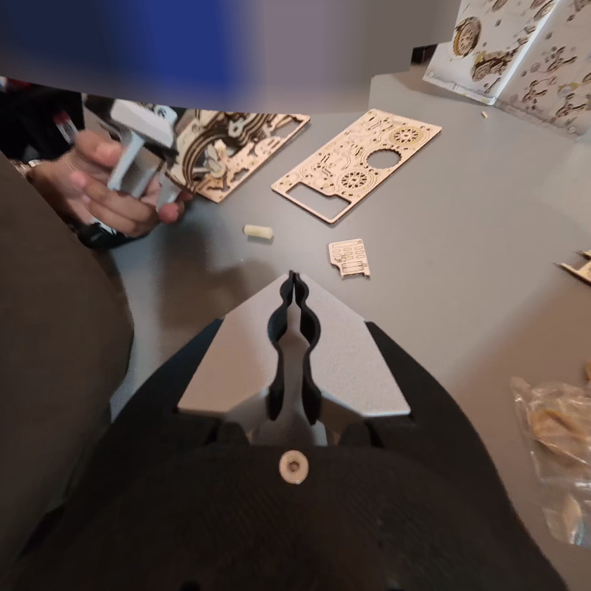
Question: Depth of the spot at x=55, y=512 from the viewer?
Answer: around 16.0 centimeters

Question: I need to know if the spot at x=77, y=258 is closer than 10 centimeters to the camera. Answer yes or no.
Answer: no

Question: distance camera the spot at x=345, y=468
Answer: around 5.0 centimeters

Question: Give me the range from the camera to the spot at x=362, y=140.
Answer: around 27.3 centimeters

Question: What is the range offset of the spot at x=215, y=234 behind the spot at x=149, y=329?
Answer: around 4.1 centimeters

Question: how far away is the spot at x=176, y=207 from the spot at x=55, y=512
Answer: around 22.1 centimeters

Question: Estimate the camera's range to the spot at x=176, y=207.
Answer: around 19.5 centimeters

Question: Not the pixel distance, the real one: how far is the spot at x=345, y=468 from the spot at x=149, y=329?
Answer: around 20.5 centimeters

